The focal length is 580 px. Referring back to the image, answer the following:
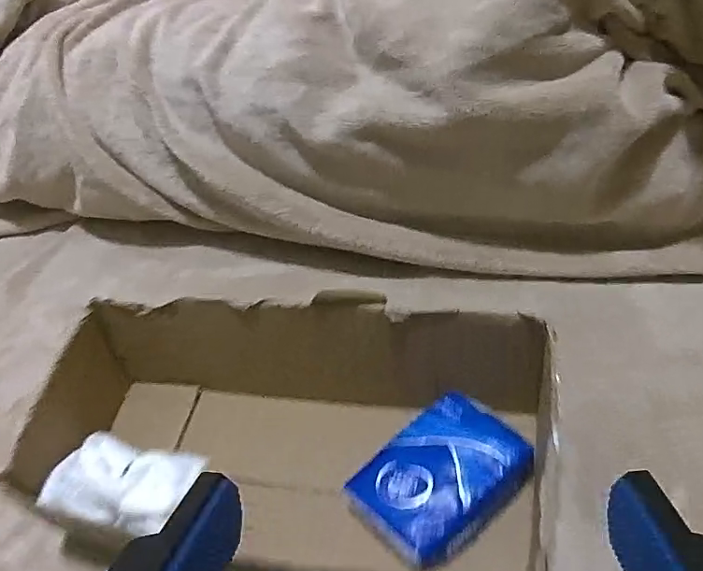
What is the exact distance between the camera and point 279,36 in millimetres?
374

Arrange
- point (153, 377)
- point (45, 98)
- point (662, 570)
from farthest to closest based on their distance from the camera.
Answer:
1. point (45, 98)
2. point (153, 377)
3. point (662, 570)

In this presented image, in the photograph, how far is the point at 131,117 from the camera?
429 millimetres

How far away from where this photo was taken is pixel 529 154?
314 mm

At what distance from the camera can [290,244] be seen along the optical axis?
1.414ft

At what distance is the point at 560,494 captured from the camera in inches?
9.76

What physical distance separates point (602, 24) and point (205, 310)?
11.28 inches

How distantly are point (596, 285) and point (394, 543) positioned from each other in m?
0.214

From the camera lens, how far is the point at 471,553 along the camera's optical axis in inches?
9.01

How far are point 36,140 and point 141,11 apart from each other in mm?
151

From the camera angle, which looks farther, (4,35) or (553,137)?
(4,35)

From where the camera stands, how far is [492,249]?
36.2 centimetres

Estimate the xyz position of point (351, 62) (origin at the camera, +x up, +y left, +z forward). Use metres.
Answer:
(0.143, 0.003, 0.349)

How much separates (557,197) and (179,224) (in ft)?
1.040

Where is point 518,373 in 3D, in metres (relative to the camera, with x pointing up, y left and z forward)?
(-0.041, -0.078, 0.261)

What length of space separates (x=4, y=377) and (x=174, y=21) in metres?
0.314

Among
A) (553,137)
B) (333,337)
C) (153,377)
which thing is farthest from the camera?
(153,377)

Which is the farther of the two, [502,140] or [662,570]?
[502,140]

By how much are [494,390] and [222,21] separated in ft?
1.122

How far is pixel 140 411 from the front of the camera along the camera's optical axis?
327 millimetres

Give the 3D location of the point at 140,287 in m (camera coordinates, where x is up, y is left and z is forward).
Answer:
(0.000, 0.166, 0.432)

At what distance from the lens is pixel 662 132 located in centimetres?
30.6
